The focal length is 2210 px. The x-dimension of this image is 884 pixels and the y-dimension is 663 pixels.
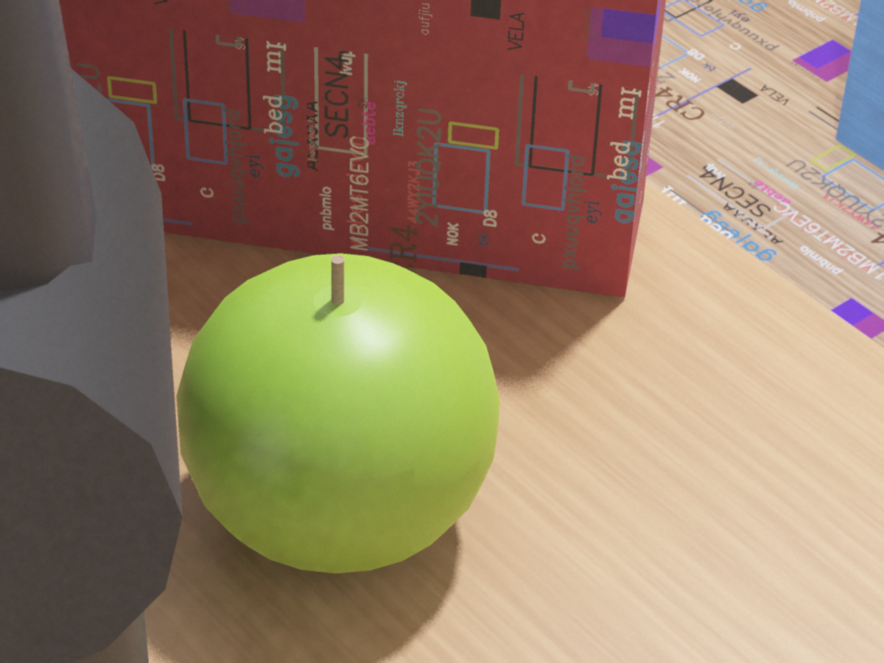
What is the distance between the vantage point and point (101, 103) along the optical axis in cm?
28.8

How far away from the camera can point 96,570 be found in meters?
0.26

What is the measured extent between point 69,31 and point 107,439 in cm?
25.7

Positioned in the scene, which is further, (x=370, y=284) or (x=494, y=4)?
(x=494, y=4)

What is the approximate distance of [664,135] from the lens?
2100 mm

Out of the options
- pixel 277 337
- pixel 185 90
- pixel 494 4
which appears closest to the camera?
pixel 277 337

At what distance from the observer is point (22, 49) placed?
23.4cm

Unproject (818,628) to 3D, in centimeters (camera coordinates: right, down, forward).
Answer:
(7.4, 5.9, 43.7)

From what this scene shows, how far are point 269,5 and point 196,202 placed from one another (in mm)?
60

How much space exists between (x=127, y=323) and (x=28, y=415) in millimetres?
21

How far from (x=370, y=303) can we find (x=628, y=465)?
8.1 centimetres

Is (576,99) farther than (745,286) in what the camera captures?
No

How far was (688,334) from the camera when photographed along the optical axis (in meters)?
0.50

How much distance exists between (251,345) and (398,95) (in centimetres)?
9.2

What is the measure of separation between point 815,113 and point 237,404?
1781 mm

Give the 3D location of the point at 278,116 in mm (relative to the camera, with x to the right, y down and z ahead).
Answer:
(-36, -48, 492)

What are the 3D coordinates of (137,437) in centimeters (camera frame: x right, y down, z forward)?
(-3.4, 1.2, 24.7)

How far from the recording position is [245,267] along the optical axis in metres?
0.51

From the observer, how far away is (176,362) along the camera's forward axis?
489mm

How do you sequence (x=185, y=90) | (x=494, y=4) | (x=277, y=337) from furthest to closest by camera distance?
1. (x=185, y=90)
2. (x=494, y=4)
3. (x=277, y=337)

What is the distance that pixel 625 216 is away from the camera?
0.49 meters

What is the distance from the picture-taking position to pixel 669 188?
2.04 meters

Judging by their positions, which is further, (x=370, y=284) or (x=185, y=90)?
(x=185, y=90)
